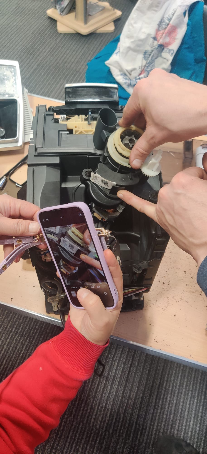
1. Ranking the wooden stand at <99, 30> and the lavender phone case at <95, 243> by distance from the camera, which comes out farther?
the wooden stand
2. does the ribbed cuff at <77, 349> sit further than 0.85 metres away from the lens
nope
